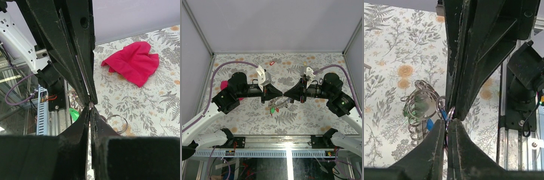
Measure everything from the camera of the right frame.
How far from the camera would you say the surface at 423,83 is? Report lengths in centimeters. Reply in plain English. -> I'd say 59.1 cm.
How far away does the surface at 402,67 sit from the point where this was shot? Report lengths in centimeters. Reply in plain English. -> I'd say 61.6 cm.
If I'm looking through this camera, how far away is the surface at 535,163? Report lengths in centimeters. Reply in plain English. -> Somewhere near 49.6 cm.
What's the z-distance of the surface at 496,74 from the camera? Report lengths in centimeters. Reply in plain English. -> Approximately 62.6 cm.
